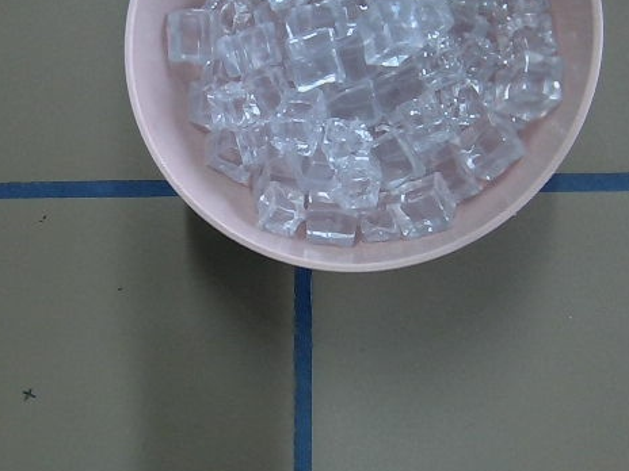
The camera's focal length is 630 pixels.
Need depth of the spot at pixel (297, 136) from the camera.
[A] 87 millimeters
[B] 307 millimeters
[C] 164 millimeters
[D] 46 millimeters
[B] 307 millimeters
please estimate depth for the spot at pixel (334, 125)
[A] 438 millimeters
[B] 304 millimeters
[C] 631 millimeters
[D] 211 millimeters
[B] 304 millimeters
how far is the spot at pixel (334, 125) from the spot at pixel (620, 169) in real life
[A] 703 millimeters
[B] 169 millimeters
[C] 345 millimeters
[B] 169 millimeters
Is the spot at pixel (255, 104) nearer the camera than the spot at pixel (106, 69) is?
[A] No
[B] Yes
[B] Yes
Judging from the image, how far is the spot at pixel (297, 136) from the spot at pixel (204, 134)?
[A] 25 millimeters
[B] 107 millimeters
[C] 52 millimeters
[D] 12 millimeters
[C] 52 millimeters
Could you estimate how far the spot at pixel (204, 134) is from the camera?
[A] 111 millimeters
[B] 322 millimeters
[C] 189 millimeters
[B] 322 millimeters
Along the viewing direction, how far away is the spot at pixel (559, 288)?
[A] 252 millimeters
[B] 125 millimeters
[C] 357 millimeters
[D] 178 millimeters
[C] 357 millimeters
